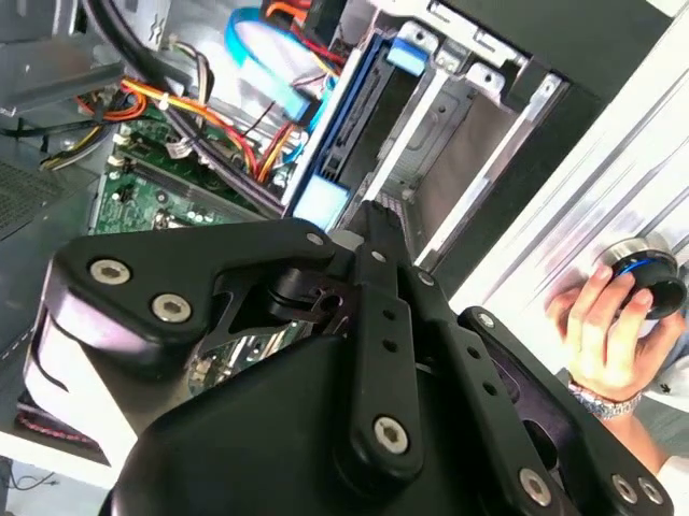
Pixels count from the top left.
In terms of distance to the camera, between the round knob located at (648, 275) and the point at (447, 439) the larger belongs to the round knob located at (648, 275).
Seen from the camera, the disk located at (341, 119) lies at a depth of 21.0 centimetres.
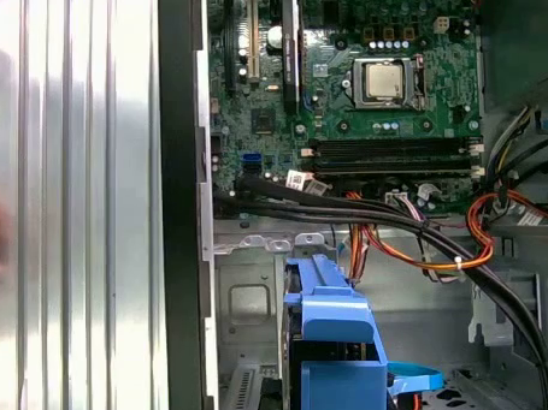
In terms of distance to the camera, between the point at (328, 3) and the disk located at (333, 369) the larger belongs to the point at (328, 3).
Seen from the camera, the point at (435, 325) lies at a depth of 43.2 centimetres.
